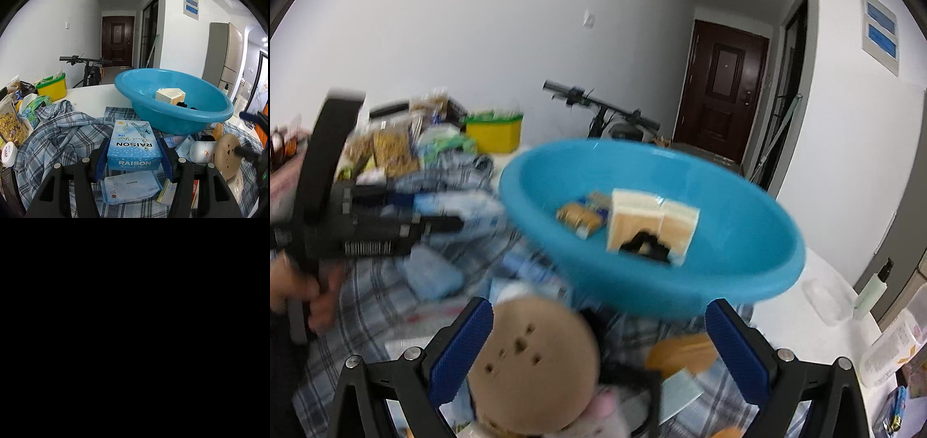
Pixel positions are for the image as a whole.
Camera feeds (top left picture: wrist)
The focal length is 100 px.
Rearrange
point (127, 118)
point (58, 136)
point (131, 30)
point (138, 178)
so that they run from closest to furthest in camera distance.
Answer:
point (138, 178)
point (58, 136)
point (127, 118)
point (131, 30)

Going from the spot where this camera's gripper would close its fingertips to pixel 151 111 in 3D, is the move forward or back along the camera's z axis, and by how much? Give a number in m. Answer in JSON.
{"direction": "forward", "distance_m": 0.060}

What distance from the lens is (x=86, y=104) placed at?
323mm

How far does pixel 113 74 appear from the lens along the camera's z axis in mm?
3074

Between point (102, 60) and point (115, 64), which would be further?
point (115, 64)

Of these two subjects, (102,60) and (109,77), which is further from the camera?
(109,77)

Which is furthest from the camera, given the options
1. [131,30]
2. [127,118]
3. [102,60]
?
[131,30]

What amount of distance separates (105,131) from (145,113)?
9.4 centimetres

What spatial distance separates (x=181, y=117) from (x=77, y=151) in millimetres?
191

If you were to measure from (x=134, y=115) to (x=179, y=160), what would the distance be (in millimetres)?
215

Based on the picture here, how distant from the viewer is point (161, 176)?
150 millimetres

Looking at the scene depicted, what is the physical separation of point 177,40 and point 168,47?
0.701 ft

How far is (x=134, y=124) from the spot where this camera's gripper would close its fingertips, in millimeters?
32

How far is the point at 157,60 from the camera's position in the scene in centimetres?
145.3

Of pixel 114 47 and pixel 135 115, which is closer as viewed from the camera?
pixel 135 115

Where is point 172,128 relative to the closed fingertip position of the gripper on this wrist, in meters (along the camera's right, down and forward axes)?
(0.077, -0.006, 0.064)

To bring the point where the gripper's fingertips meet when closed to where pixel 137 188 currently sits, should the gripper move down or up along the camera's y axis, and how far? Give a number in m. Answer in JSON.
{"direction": "down", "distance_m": 0.067}

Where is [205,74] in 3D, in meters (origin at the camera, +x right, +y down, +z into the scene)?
(1.336, -0.719, 1.469)

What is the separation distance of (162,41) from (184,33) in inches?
16.92

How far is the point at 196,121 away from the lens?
0.157 m

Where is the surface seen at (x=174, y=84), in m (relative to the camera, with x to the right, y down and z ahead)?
(0.170, -0.119, 0.391)

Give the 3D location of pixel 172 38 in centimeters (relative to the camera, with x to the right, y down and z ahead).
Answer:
(56.6, -110.9, 114.8)

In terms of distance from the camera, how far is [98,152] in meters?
0.089

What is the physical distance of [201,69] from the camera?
148.8 cm

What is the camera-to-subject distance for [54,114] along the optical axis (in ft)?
0.726

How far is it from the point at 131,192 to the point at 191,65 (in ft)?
6.252

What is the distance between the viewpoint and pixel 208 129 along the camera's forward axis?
9.67 inches
